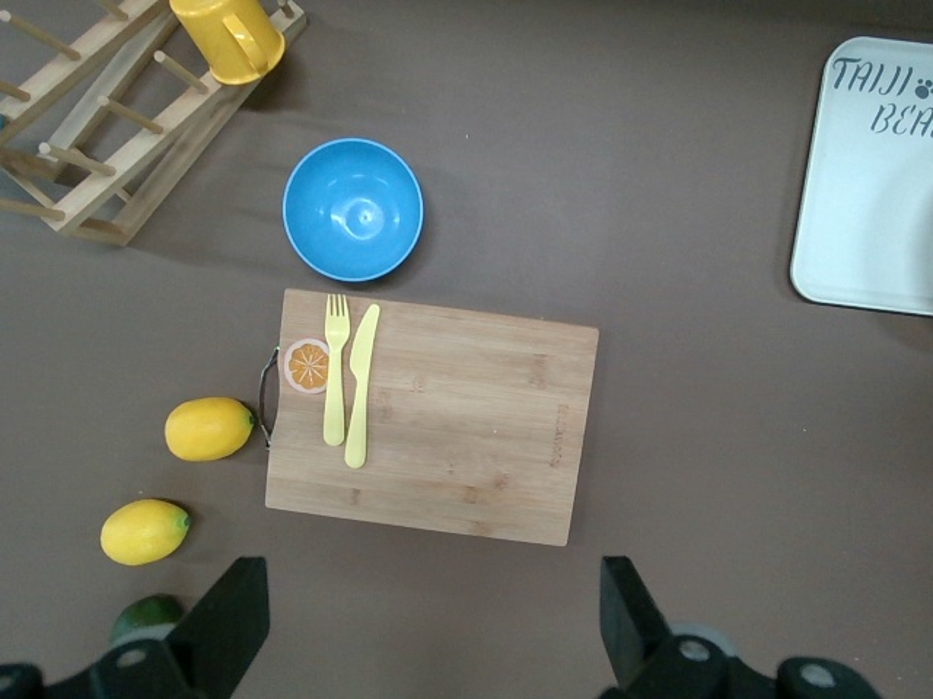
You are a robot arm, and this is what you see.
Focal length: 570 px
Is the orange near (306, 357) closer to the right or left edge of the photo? left
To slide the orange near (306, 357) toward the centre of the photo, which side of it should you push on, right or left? left
